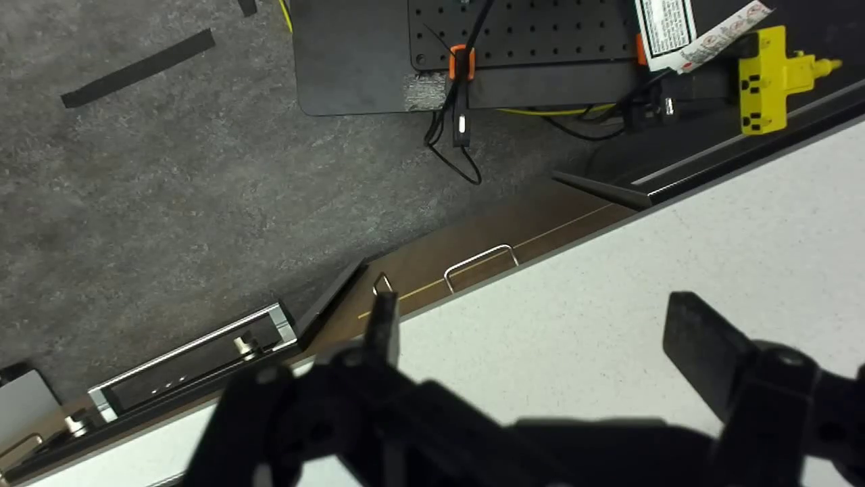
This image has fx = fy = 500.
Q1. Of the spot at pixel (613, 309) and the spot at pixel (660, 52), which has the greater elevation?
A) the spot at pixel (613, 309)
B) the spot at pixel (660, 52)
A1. B

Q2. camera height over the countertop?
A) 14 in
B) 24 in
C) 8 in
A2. B

